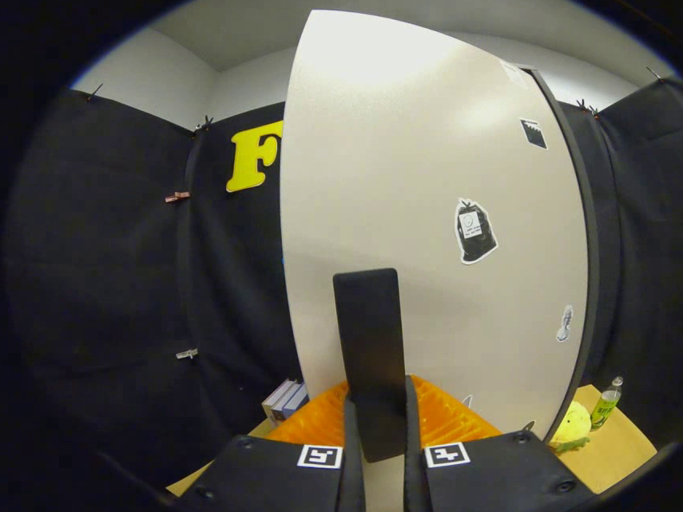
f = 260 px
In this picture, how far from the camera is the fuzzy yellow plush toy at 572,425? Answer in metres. Roughly 0.318 m
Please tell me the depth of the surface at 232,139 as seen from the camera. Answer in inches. Roughly 33.2 in
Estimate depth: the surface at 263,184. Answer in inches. Roughly 32.3 in
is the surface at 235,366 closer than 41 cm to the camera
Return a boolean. False
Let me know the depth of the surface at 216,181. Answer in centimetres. Roughly 85.6 cm
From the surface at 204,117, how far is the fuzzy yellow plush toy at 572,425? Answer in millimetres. Roughly 1832 mm
